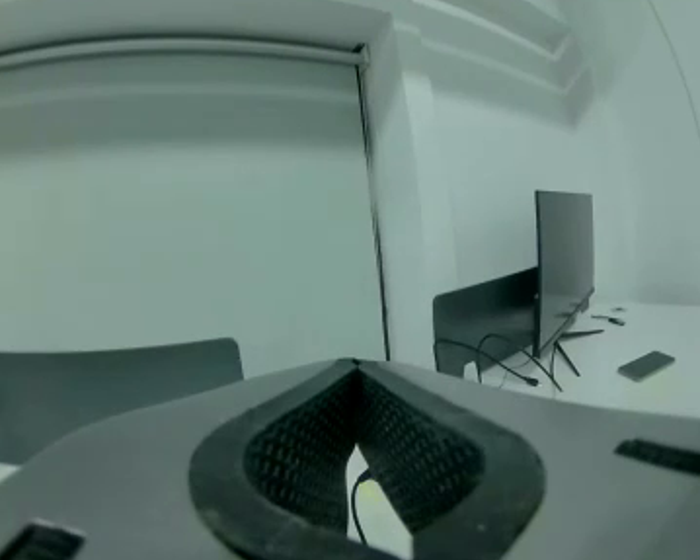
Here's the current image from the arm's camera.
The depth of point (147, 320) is 693 millimeters.
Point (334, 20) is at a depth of 627 millimeters.
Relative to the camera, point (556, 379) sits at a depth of 693 millimeters.
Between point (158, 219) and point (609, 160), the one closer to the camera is point (158, 219).
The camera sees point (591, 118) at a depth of 979 millimeters.
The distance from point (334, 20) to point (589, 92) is 1221 millimeters.
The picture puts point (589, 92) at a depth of 943 millimeters.
